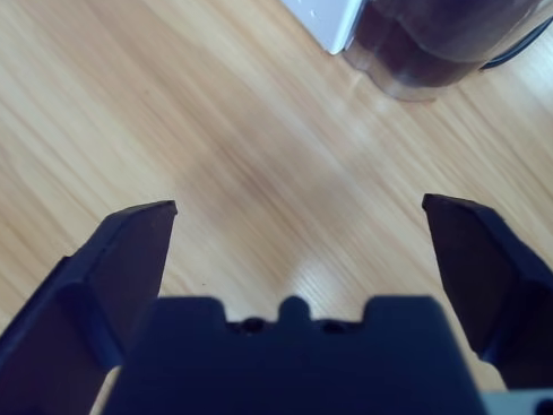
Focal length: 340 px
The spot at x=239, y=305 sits 21.4 centimetres from the camera.
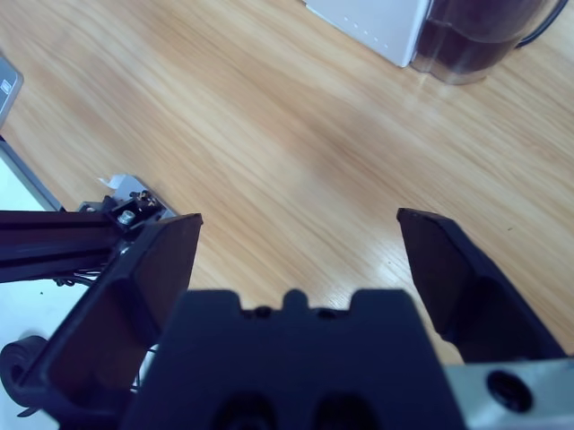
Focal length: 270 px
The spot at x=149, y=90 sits 32.7 centimetres from the camera.
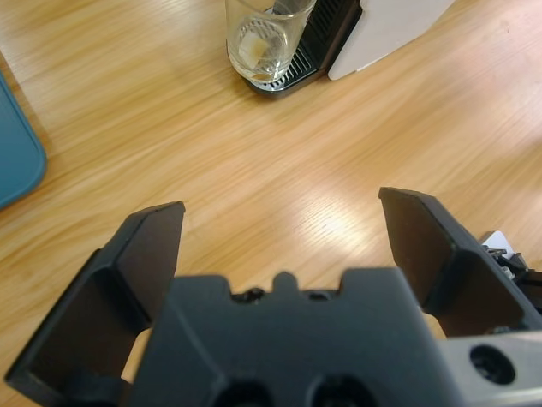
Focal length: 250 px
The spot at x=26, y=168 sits 23.8 centimetres from the camera.
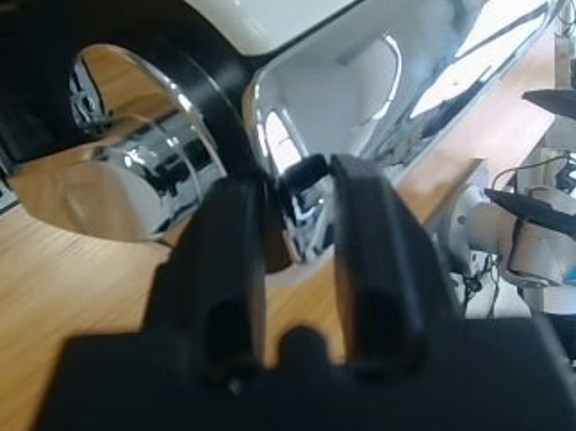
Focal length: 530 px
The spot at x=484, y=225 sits 66.3 centimetres from the camera.
